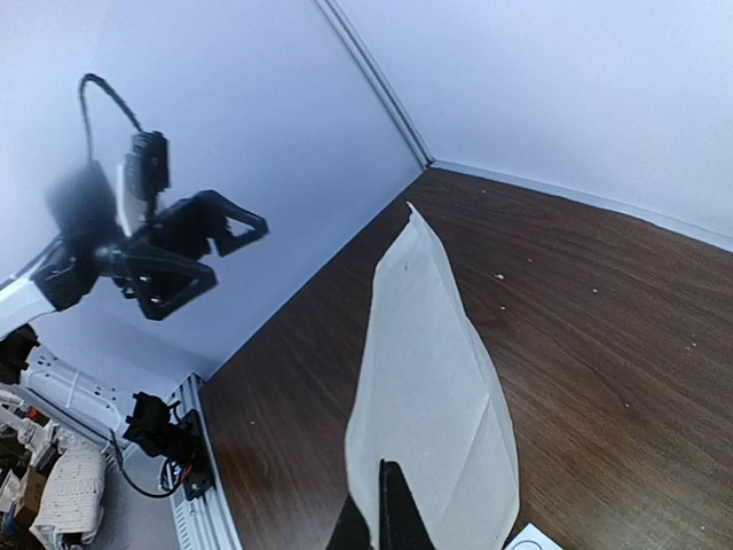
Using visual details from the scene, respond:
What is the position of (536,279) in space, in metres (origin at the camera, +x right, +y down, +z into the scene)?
(0.218, 0.009, 0.485)

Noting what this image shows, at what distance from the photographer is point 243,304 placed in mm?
786

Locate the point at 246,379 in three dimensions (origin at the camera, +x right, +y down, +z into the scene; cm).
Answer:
(-23.0, 19.7, 67.3)

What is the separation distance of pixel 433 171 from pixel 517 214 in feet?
0.90

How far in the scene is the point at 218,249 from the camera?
366 millimetres

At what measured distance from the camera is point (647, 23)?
0.885 feet

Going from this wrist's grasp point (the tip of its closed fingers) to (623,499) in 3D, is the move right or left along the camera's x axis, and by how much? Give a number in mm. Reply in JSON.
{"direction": "right", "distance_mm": 225}

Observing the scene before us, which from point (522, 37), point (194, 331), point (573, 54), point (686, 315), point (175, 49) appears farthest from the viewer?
point (194, 331)

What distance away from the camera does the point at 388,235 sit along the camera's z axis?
2.420 feet

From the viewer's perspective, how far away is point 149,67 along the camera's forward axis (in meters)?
0.54

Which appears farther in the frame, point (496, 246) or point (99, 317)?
point (99, 317)

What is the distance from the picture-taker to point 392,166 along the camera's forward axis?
85.8cm

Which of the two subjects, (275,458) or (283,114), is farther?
(283,114)

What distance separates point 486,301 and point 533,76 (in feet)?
1.06

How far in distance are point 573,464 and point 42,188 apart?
87.2cm

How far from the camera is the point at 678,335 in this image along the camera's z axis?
32.2 cm

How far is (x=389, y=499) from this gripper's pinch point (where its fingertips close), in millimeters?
20

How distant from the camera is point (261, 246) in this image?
30.28 inches

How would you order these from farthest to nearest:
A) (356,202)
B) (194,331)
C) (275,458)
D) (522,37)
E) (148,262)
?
(356,202), (194,331), (275,458), (522,37), (148,262)

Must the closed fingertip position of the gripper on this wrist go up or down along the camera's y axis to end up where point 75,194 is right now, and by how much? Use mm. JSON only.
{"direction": "up", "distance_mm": 130}

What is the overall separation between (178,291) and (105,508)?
75.9cm

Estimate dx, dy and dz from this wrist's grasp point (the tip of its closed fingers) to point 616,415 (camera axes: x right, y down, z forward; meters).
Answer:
(0.241, 0.087, 0.222)

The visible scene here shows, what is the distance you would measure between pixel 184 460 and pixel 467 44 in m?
0.82

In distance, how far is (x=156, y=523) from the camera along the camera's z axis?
20.60 inches

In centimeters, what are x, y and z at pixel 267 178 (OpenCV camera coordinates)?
(-20.4, -18.4, 72.8)

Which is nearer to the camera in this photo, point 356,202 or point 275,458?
point 275,458

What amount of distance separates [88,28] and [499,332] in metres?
0.82
